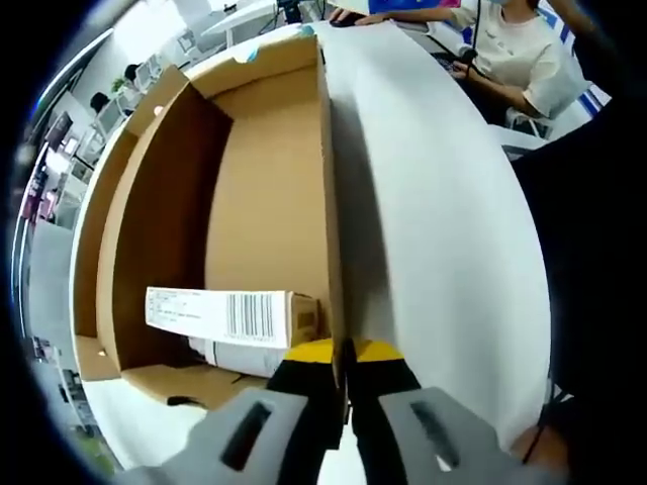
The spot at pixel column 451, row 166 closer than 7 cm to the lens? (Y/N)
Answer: N
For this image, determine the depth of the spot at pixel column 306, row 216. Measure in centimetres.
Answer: 17.5 cm
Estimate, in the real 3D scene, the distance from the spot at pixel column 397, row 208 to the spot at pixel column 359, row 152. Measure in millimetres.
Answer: 68 mm
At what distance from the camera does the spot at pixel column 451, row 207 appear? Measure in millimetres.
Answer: 167 mm
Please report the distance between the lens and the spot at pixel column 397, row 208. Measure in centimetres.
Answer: 17.2 cm
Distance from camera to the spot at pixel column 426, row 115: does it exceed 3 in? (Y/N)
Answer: Y
